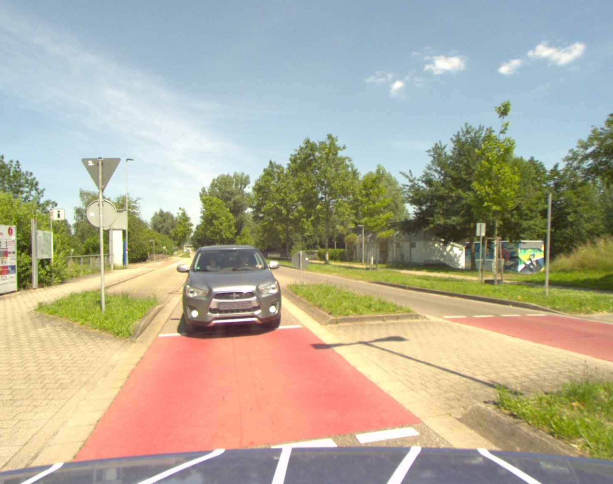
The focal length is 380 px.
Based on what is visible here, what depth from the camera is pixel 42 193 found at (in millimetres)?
47093

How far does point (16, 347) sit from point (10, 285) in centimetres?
678

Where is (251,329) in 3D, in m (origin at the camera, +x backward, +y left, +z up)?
(-6.31, 0.93, -1.48)

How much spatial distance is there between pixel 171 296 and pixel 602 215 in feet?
197

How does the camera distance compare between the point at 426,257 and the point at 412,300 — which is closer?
the point at 412,300

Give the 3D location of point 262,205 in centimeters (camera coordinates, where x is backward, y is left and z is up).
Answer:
(-4785, 570, 455)

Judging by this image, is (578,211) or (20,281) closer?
(20,281)

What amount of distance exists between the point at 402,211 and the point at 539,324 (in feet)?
195

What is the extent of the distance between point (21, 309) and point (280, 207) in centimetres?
3914

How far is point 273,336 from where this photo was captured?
706cm

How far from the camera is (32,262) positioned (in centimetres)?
1232

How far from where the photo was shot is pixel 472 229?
30218mm

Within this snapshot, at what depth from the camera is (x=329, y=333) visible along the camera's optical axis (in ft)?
23.7

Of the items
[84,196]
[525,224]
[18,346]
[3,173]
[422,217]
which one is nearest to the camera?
[18,346]

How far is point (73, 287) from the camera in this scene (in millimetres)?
14428

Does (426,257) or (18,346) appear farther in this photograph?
(426,257)

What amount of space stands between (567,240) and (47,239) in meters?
66.3

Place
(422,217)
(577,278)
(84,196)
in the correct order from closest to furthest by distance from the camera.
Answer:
(577,278), (422,217), (84,196)

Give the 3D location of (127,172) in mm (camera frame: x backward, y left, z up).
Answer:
(-27818, 13310, 5152)

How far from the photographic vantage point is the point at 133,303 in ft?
32.7

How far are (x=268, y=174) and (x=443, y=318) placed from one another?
41.5 meters

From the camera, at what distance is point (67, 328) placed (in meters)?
7.37

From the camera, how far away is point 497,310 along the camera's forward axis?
10600 millimetres
